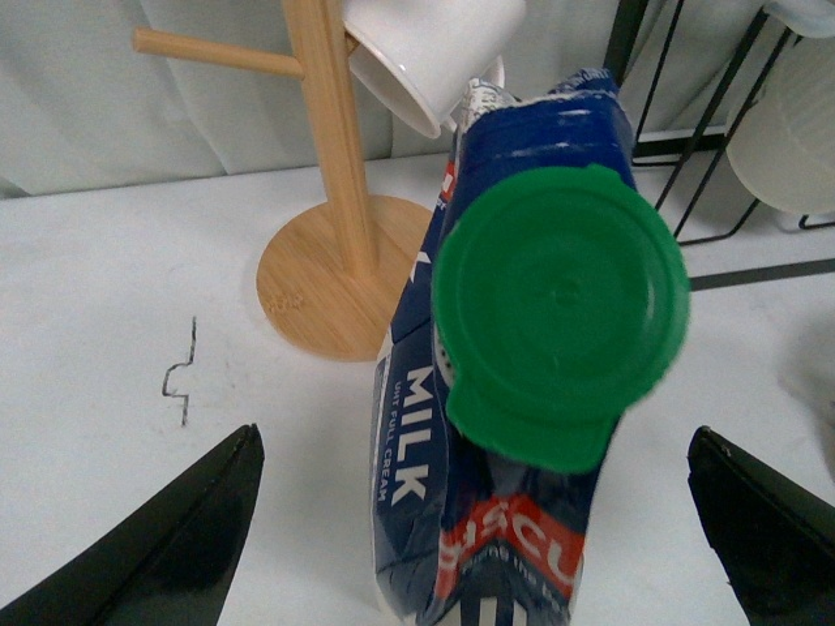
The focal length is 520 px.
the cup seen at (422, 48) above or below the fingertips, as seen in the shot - above
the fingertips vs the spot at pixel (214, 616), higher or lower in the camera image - higher
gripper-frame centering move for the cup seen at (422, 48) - 0.7 centimetres left, 6.0 centimetres up
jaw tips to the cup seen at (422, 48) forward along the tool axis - 14.9 centimetres
